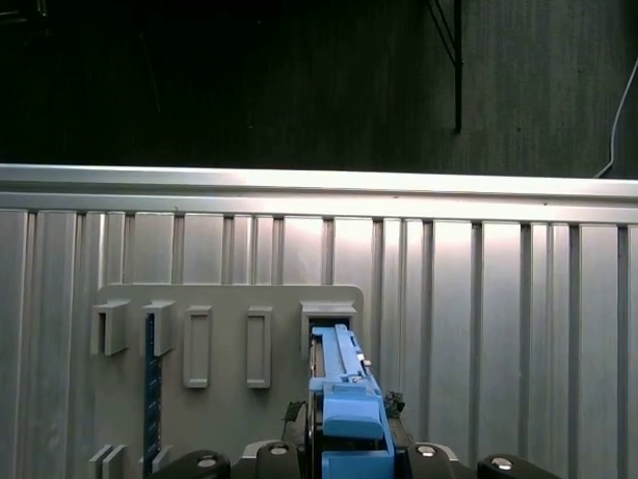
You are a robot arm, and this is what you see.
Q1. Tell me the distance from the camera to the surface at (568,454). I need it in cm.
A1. 32.2 centimeters

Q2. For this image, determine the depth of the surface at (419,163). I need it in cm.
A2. 109.8 centimeters

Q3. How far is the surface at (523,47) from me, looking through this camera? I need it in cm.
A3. 112.4 centimeters

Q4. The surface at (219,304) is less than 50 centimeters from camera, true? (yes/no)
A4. yes

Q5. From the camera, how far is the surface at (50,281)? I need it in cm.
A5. 31.8 centimeters

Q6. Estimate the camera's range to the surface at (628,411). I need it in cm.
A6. 32.3 centimeters

